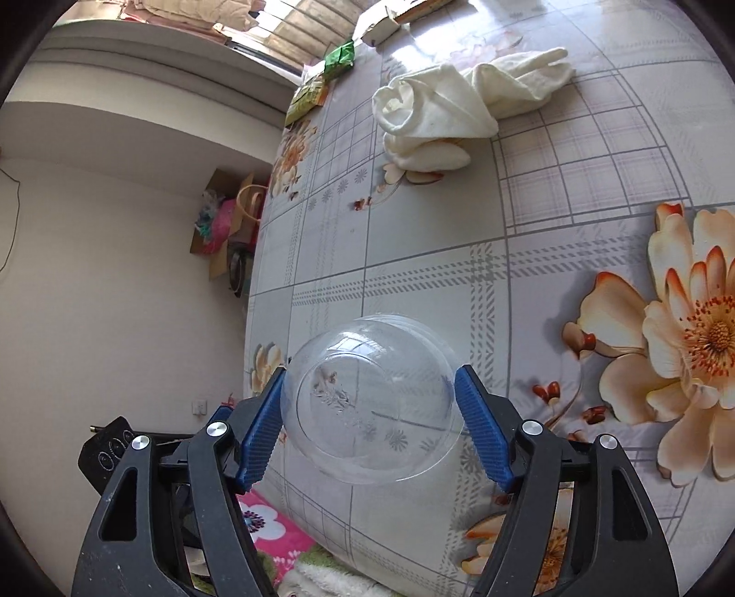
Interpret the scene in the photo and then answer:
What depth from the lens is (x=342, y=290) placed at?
0.209 meters

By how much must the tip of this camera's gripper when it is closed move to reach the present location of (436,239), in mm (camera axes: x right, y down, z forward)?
(35, -73, 25)

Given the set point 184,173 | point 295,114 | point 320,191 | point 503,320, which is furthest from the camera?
point 184,173

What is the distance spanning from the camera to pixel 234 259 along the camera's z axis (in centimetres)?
118.0

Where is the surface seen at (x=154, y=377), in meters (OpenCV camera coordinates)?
(-1.125, 0.374, 1.111)

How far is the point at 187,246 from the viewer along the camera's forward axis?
1.255 meters

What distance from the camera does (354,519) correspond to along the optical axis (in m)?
0.162

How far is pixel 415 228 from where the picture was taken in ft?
0.549

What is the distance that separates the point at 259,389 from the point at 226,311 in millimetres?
1315

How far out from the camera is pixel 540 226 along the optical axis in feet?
0.365

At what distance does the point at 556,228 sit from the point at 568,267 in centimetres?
1.9

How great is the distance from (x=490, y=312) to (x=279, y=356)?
8.20 inches

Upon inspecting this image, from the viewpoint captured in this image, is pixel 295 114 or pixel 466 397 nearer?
pixel 466 397

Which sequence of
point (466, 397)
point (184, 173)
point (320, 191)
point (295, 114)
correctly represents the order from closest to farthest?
point (466, 397), point (320, 191), point (295, 114), point (184, 173)

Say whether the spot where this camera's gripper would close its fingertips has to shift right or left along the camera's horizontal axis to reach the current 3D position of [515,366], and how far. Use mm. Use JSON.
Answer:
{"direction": "right", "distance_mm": 61}

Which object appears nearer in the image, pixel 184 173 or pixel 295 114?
pixel 295 114

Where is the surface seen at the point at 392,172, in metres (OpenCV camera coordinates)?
(0.014, -0.095, 0.191)

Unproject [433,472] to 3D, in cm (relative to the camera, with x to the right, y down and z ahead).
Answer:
(3.2, 8.9, 13.0)

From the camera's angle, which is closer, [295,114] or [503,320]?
[503,320]

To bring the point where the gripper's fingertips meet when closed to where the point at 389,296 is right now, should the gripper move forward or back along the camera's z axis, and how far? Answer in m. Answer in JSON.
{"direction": "forward", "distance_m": 0.045}

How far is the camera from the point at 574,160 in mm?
98

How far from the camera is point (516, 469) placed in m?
0.060

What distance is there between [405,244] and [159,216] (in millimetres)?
1550

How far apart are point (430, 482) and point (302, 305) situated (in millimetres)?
180

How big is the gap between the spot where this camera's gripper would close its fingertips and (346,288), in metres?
0.094

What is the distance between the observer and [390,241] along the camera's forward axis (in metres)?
0.181

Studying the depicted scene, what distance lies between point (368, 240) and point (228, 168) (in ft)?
4.000
